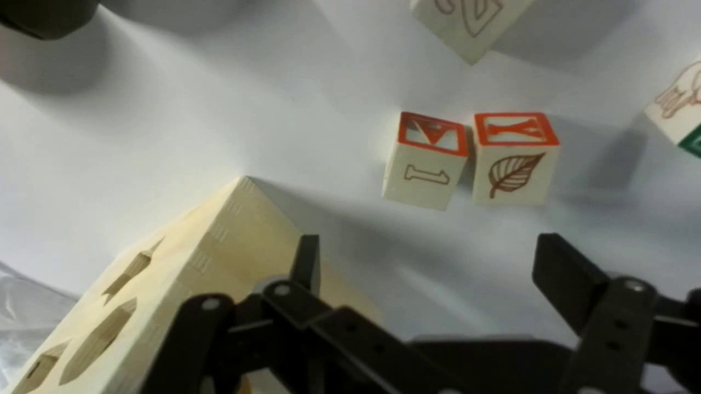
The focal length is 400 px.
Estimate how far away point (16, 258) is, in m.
0.304
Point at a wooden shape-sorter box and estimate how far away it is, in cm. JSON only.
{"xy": [225, 248], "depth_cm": 18.9}
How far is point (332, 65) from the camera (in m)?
0.178
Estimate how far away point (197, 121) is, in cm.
20.6
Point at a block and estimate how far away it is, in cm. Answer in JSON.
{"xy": [429, 152], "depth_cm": 16.3}
